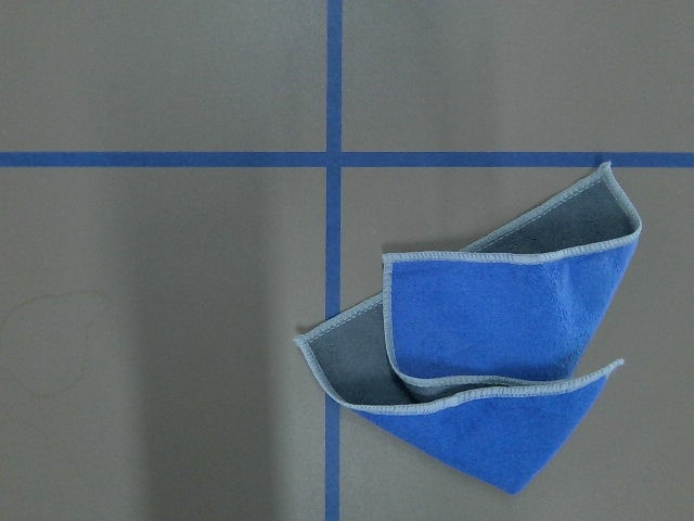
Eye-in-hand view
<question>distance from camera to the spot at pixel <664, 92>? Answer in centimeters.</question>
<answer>33.4 centimeters</answer>
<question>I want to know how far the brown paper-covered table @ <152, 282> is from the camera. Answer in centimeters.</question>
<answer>33.9 centimeters</answer>
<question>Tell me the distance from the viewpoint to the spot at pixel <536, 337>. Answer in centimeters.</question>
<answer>31.9 centimeters</answer>
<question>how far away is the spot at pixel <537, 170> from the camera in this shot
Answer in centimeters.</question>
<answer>33.6 centimeters</answer>
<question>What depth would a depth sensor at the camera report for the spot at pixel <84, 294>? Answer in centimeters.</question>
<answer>34.0 centimeters</answer>
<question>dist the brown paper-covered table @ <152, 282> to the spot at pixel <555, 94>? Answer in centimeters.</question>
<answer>29.9 centimeters</answer>
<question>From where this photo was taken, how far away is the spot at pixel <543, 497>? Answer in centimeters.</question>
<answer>34.5 centimeters</answer>
